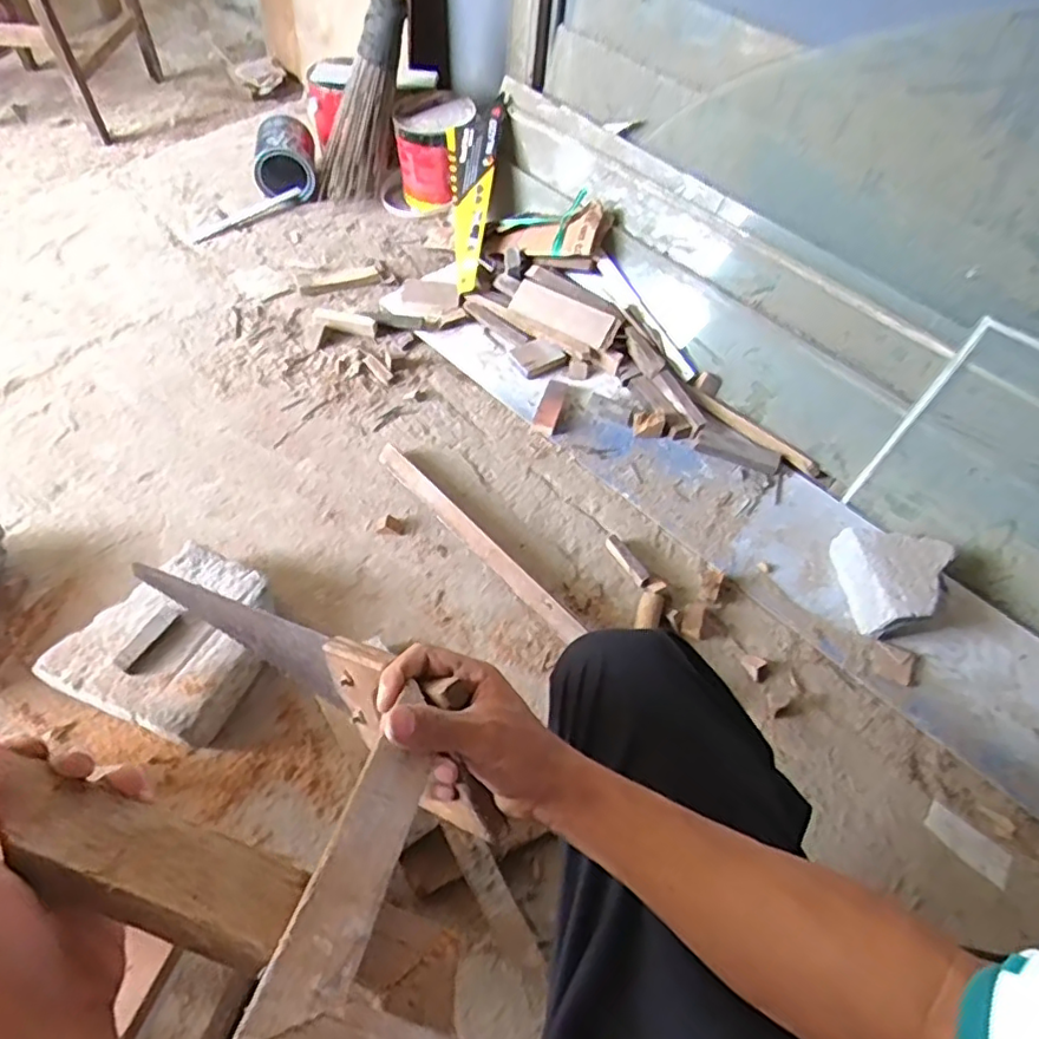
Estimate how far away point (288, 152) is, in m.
1.265
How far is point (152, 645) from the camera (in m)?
0.743
